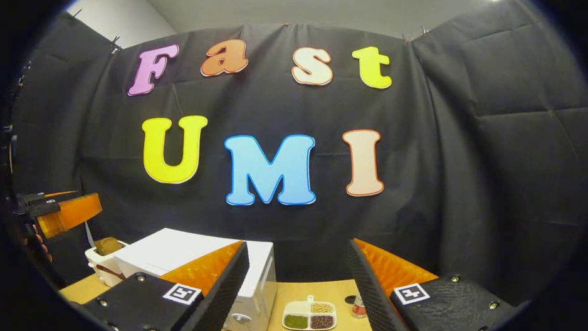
distance from the white microwave near column 183, row 251 to the point at column 262, row 173 = 0.424 meters.
camera-to-white microwave near column 183, row 251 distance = 0.441 meters.
the point at column 333, row 254 depth (from camera) = 0.749 meters.
